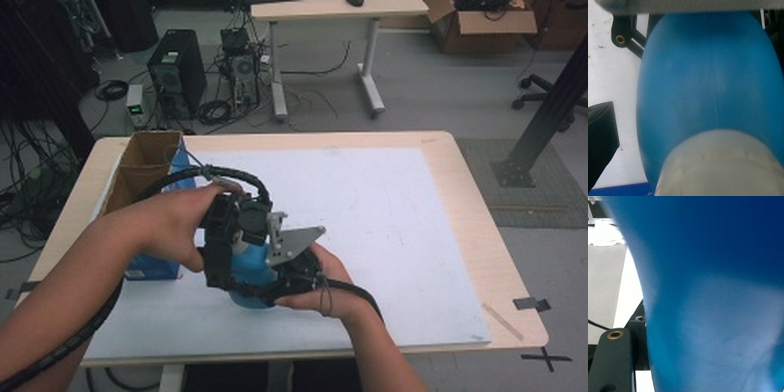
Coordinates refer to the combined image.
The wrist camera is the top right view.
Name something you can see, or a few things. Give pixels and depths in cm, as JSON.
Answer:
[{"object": "blue bulb", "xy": [712, 87], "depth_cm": 6.6}]

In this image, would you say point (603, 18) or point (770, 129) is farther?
point (603, 18)

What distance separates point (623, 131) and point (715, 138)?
24.7cm

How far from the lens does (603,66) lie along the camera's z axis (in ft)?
0.86

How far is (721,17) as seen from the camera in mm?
73

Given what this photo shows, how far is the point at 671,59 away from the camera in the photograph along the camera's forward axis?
0.236ft

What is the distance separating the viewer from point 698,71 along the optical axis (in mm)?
67

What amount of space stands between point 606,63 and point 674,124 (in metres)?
0.22

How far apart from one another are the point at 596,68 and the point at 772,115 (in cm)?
25.0

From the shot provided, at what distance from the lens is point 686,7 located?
65mm

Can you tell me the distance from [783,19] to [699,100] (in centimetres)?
8.3

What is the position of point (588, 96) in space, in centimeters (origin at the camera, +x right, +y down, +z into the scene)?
(-13.3, -0.2, 27.4)

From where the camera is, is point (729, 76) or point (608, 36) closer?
point (729, 76)

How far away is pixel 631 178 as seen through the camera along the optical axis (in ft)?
1.00

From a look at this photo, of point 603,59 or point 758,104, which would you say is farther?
point 603,59

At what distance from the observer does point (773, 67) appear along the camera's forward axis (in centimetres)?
6.9

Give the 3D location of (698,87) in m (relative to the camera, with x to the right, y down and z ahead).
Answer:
(0.004, -0.003, 0.066)

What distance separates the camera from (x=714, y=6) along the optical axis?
0.07 m
